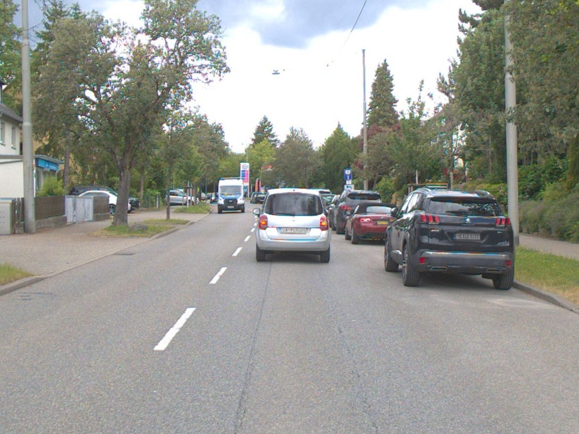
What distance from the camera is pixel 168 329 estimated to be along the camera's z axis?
32.0 ft

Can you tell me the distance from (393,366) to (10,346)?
4.05 meters

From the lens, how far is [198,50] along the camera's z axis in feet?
112

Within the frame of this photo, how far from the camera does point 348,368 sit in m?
7.47

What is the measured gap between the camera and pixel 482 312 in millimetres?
11382

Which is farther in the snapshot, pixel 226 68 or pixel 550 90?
pixel 226 68

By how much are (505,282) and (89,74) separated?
24.7 metres

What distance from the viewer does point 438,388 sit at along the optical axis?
690 cm

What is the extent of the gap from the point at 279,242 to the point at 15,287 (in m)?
5.77

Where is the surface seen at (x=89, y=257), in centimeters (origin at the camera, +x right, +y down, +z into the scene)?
(-493, 94, 2122)

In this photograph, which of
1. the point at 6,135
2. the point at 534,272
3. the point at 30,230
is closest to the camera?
the point at 534,272

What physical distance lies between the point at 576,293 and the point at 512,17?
16.1ft

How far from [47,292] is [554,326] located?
798cm

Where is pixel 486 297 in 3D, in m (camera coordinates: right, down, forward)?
(3.03, 1.18, 13.06)

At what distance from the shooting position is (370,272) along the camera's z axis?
1681cm

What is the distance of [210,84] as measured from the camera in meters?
30.9

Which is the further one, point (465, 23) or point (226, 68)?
point (465, 23)

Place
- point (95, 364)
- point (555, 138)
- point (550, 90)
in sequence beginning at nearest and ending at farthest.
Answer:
point (95, 364)
point (550, 90)
point (555, 138)

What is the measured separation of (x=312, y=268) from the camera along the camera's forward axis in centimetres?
1734

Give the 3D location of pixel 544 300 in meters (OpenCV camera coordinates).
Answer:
(3.88, 1.21, 12.92)

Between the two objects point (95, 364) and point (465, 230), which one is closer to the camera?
point (95, 364)

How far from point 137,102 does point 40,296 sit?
16838mm

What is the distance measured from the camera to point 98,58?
29968 millimetres
